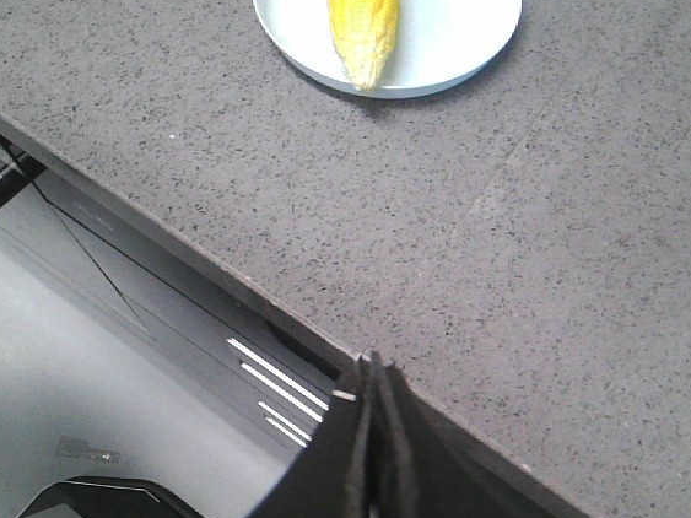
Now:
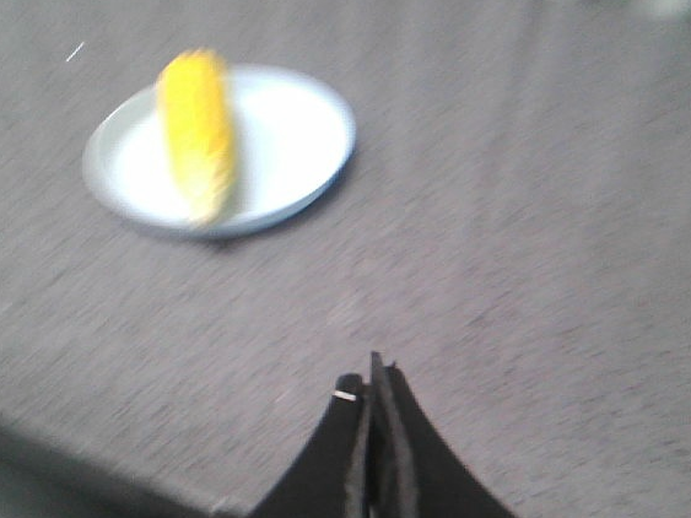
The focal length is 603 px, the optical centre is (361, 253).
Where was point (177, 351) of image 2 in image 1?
[329, 208]
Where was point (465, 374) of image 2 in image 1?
[596, 291]
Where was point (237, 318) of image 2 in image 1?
[386, 187]
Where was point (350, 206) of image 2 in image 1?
[510, 87]
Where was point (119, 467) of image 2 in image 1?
[276, 304]
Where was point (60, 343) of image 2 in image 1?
[226, 177]
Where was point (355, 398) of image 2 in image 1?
on the gripper
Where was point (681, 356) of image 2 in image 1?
out of view
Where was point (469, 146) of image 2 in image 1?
[651, 38]
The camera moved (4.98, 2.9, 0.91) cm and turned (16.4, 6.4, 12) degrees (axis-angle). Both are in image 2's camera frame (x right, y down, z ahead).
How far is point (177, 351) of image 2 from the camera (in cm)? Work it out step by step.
In image 1: (329, 208)
Lens distortion: small
Corrected for the turn = (329, 208) rotated by (-16.4, -6.4, -12) degrees = (269, 397)
Shift in x = 269 - 177 = 92 px
Pixels from centre = 269 - 361 = -92 px
Depth = (focal length · move right - pixels from centre · move ahead) / shift = (603 · 4.98 - (-92) · 0.91) / 92 = (3002.94 - (-83.72)) / 92 = 3086.66 / 92 = 33.6 cm
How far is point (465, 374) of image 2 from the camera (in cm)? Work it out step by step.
In image 1: (596, 291)
Lens distortion: small
Corrected for the turn = (596, 291) rotated by (-16.4, -6.4, -12) degrees = (552, 421)
Shift in x = 552 - 465 = 87 px
Pixels from centre = 552 - 361 = 191 px
Depth = (focal length · move right - pixels from centre · move ahead) / shift = (603 · 4.98 - 191 · 0.91) / 87 = (3002.94 - 173.81) / 87 = 2829.13 / 87 = 32.5 cm
